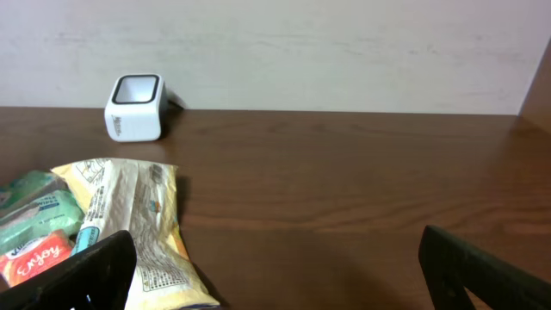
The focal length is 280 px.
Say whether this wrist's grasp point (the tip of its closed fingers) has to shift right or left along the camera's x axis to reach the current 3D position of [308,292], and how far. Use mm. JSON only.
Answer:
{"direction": "right", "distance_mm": 33}

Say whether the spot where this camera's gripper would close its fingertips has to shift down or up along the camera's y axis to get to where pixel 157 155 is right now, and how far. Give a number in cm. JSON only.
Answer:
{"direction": "up", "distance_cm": 3.2}

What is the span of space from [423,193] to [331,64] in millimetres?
308

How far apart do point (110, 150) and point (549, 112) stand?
2.728 ft

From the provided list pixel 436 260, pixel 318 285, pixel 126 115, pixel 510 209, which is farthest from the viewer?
pixel 126 115

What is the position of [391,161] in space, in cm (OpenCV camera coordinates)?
(19.3, 1.3, 45.4)

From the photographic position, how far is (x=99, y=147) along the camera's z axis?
475mm

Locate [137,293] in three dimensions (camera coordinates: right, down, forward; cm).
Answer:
(-9.9, 10.1, 20.2)

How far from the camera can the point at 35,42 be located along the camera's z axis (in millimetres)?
547

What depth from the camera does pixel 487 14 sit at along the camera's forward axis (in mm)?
515

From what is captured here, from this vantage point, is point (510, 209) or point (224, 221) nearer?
point (224, 221)

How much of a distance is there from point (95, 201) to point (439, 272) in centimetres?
25.3

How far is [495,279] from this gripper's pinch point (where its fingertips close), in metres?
0.060

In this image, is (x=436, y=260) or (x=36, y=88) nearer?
(x=436, y=260)

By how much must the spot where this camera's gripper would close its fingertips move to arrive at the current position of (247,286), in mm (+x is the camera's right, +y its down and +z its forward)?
(-24, 90, 168)

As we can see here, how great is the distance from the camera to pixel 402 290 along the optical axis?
0.858 feet

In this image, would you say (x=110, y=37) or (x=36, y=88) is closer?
(x=110, y=37)

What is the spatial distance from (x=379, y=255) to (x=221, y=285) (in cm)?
16.6

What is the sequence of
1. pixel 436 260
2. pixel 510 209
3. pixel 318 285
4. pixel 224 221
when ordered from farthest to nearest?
pixel 510 209 > pixel 224 221 > pixel 318 285 > pixel 436 260

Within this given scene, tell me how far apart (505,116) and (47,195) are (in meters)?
0.841

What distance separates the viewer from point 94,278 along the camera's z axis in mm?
71

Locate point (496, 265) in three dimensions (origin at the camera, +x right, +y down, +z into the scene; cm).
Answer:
(5.3, 2.7, 6.6)

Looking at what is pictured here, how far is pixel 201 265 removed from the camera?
0.282m

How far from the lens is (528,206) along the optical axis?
36.6 cm

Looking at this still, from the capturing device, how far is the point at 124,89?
495 millimetres

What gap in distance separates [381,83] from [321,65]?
13.5 cm

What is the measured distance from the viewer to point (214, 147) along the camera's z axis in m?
0.482
